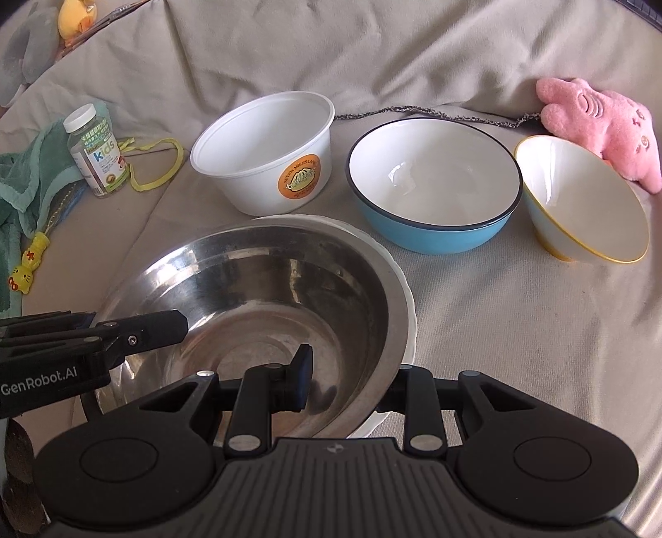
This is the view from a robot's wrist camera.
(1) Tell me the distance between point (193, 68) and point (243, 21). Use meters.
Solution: About 0.124 meters.
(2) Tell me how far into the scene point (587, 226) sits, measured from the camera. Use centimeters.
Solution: Roughly 24.3 centimeters from the viewpoint.
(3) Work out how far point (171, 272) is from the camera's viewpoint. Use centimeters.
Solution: Looks like 17.2 centimeters.
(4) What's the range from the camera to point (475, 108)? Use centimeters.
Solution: Estimated at 38.5 centimeters.
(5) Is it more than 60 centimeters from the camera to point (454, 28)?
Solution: no
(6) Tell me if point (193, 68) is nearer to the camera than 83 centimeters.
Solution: yes
